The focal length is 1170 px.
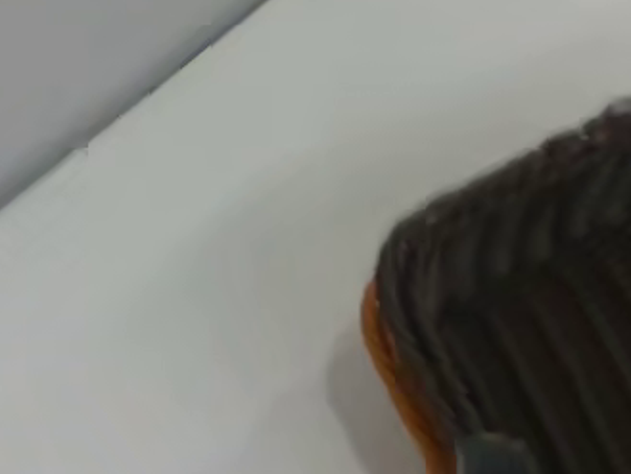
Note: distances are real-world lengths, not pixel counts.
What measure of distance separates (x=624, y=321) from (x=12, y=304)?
1.005 feet

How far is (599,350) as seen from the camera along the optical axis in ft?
1.788

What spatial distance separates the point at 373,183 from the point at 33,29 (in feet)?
0.631

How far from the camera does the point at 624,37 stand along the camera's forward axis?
2.168 feet

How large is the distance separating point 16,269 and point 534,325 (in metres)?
0.267

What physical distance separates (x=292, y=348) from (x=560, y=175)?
174 mm

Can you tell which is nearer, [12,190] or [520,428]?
[520,428]

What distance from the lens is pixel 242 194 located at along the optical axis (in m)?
0.633

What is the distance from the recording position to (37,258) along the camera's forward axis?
2.028 feet

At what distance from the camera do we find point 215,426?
22.89 inches

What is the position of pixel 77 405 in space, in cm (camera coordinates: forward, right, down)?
(58.6, -11.8, 8.4)

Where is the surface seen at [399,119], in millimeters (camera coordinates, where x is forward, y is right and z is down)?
(649, 47, -65)

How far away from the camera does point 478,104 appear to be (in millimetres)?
652

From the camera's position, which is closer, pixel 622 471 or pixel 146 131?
pixel 622 471

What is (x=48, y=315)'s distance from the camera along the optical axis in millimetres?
605

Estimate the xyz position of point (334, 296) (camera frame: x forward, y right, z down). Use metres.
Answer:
(0.609, 0.010, 0.031)

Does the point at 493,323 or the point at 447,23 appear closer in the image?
the point at 493,323

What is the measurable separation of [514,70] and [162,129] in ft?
0.655

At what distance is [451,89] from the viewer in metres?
0.656

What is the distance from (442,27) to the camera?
671mm

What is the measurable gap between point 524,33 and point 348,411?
0.242m
